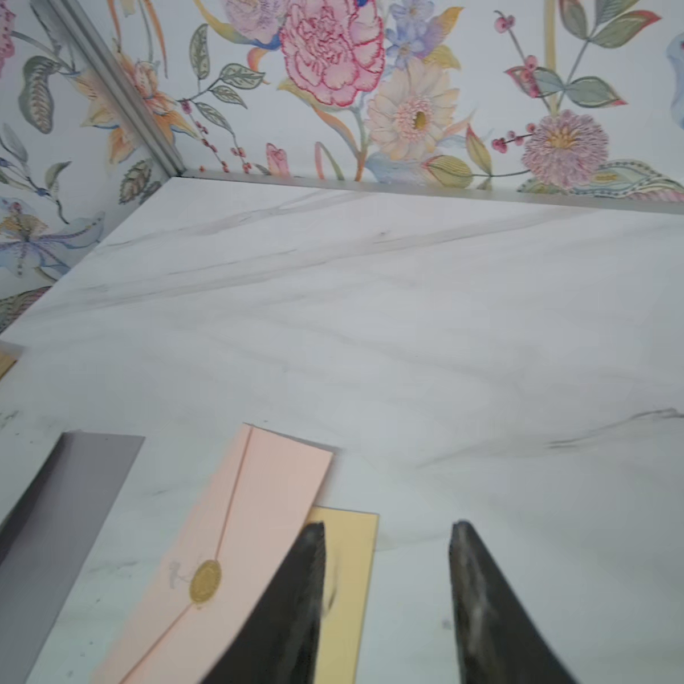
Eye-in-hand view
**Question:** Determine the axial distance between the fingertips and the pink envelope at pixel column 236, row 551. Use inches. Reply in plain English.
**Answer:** In the gripper's forward direction, the gap from the tips to the pink envelope at pixel column 236, row 551 measures 5.2 inches.

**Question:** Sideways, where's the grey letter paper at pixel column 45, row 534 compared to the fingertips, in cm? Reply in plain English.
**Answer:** The sideways correction needed to align the end effector with the grey letter paper at pixel column 45, row 534 is 31.1 centimetres to the left.

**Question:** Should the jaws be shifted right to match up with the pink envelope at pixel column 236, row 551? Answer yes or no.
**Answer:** No

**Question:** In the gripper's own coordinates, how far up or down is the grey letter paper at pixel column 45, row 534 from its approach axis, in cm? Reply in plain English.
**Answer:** For the arm to point straight at the grey letter paper at pixel column 45, row 534, its up/down shift in the gripper frame is 22.5 centimetres down.

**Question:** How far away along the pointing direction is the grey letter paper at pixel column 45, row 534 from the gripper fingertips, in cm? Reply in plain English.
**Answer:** To be level with the grey letter paper at pixel column 45, row 534, the gripper must still advance 16.8 centimetres.

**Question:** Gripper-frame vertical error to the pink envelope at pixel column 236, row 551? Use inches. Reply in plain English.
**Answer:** In the end effector's frame, the vertical correction needed to align with the pink envelope at pixel column 236, row 551 is 7.6 inches down.

